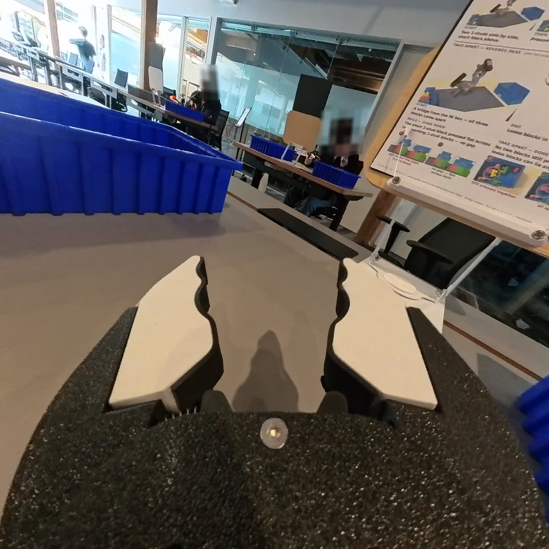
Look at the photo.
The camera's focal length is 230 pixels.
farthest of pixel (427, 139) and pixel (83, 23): pixel (83, 23)
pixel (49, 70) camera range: 4.26 meters
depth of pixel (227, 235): 0.39 meters
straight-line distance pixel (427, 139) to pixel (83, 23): 7.27 meters
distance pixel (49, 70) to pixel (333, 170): 6.05 meters
